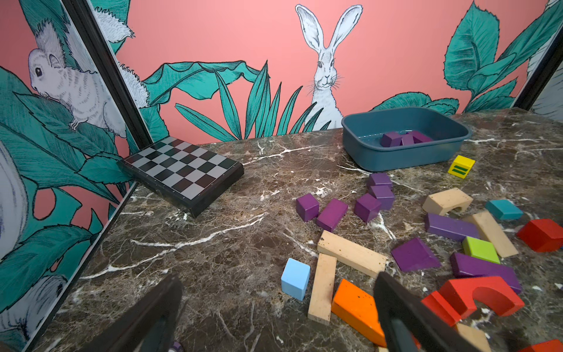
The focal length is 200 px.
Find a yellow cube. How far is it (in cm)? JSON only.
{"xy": [462, 164], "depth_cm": 38.7}
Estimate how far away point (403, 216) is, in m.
0.336
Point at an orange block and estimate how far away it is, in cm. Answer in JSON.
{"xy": [354, 308], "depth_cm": 21.2}
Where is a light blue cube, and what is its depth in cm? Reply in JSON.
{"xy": [296, 274], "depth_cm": 24.2}
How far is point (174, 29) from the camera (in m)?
0.459
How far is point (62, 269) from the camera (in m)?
0.325
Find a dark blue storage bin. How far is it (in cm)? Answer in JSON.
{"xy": [366, 126], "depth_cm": 52.0}
